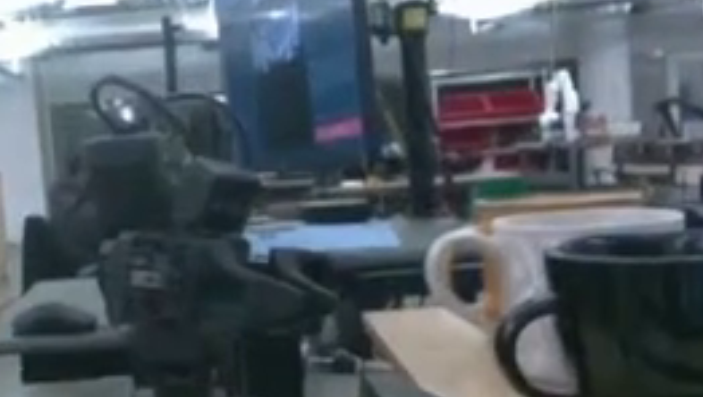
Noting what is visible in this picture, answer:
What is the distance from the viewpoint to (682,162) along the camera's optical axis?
5.09 m

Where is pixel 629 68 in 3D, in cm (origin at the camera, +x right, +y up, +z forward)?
(143.6, 68.5, 512.5)

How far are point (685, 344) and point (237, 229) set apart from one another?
31.2 centimetres

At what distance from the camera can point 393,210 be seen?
5.643 feet

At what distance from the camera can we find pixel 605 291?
0.42 metres

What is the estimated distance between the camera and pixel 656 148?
5106 millimetres

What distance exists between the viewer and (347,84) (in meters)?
1.11

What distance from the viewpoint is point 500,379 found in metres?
0.53

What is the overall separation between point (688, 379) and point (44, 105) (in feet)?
15.05

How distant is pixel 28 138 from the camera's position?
458.2 centimetres

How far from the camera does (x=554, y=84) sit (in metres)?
5.11

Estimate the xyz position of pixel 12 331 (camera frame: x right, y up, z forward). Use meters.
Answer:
(-0.459, -0.180, 1.114)

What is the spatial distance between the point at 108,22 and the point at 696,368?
14.993ft

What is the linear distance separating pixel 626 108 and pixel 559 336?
16.052 feet

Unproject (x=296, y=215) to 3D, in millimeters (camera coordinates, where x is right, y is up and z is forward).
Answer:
(-109, -33, 1657)

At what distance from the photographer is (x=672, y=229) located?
49.7 centimetres

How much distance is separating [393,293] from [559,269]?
0.74 meters
